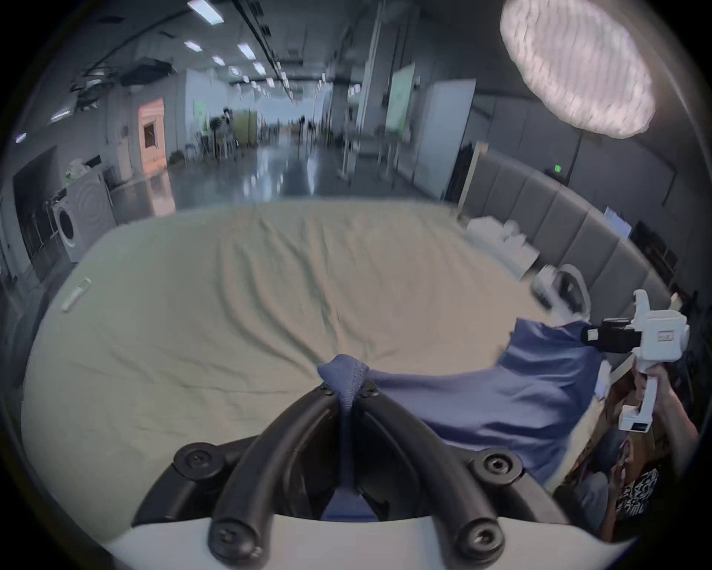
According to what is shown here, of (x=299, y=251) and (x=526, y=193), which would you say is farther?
(x=526, y=193)

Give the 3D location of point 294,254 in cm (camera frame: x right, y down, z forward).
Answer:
(-16.0, -8.4, 53.2)

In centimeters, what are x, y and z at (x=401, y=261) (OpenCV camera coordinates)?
(12.6, -6.9, 58.1)

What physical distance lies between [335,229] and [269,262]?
0.262 meters

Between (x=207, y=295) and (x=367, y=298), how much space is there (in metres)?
0.350

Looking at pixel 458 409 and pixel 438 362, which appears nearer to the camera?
pixel 458 409

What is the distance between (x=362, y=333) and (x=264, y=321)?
7.18 inches

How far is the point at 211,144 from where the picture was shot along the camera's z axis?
3.782m

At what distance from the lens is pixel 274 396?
0.268 meters

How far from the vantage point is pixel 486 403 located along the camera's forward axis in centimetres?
27.5

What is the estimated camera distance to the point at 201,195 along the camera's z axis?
7.331 ft

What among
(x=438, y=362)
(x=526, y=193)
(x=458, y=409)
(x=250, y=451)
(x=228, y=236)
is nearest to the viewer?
(x=250, y=451)

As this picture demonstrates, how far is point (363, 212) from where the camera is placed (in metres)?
0.818

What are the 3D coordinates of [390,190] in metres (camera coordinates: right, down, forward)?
(0.517, -1.432, 2.942)

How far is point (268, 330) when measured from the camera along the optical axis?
13.78 inches

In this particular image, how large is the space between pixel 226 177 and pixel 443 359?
13.067 ft

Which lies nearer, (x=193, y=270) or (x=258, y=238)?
(x=193, y=270)

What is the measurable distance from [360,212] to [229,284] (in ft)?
1.894

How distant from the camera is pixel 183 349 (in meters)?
0.280

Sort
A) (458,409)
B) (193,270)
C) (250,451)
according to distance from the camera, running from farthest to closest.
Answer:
(193,270)
(458,409)
(250,451)

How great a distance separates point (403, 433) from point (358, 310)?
0.362 meters

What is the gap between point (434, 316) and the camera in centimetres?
44.0

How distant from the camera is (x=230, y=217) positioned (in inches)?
25.86
